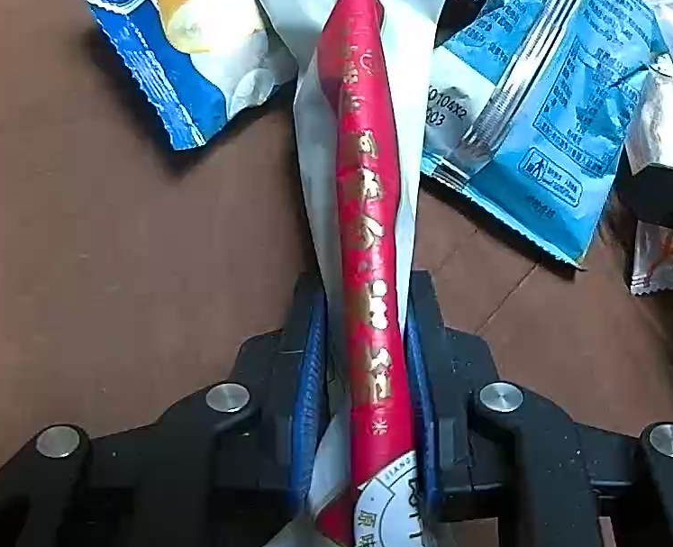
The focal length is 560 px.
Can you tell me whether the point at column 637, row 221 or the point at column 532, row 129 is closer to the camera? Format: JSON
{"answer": "point at column 532, row 129"}
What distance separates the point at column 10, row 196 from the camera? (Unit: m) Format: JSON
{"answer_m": 0.124}
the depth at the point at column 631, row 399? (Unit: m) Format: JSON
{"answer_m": 0.158}
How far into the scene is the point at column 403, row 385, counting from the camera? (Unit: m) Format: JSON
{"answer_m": 0.089}
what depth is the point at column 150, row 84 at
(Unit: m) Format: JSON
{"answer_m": 0.117}
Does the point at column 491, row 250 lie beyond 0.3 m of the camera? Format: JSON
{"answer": false}
